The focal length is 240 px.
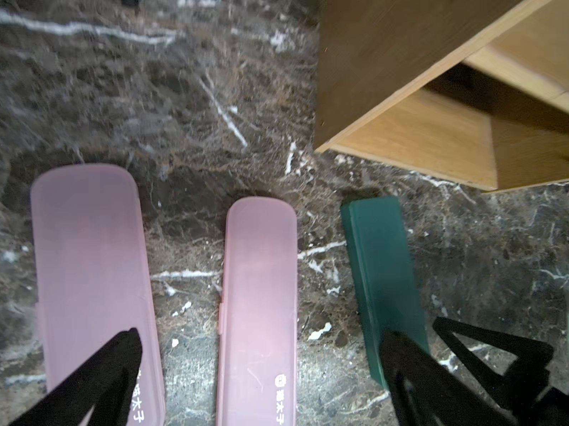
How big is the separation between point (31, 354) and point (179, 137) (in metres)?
0.206

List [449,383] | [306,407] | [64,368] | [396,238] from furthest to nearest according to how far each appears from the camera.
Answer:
1. [396,238]
2. [306,407]
3. [64,368]
4. [449,383]

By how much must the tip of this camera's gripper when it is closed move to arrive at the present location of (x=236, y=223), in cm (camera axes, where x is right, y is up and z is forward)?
(-4.0, 3.8, 13.5)

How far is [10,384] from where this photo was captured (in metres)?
0.163

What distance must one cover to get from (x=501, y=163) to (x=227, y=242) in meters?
0.424

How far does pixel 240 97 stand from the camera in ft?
0.879

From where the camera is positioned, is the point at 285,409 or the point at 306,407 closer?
the point at 285,409

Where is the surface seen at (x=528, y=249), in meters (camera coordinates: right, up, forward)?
(0.410, -0.057, 0.444)

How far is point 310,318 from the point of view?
0.267 metres

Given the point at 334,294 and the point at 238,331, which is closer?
the point at 238,331

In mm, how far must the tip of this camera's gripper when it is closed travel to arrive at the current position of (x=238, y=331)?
137

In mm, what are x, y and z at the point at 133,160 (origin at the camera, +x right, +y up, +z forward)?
(-144, 47, 215)

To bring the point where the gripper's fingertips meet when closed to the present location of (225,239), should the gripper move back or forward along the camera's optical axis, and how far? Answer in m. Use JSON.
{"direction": "forward", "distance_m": 0.134}

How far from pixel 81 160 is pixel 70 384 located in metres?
0.204

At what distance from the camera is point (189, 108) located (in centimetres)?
24.3

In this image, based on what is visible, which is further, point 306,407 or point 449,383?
point 306,407

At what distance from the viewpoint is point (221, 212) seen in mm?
243

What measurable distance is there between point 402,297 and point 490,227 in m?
0.245

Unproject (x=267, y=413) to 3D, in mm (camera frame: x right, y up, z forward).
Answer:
(-16, -168, 217)

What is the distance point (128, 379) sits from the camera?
3.27 inches

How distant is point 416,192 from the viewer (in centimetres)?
35.8

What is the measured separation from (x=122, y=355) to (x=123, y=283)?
131 millimetres

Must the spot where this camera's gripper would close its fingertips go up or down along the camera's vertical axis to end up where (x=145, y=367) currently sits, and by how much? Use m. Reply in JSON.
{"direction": "down", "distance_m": 0.067}

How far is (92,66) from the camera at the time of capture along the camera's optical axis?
211mm

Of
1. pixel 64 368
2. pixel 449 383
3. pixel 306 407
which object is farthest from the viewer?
pixel 306 407

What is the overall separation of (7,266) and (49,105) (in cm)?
13.1

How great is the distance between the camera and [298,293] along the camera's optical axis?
264 mm
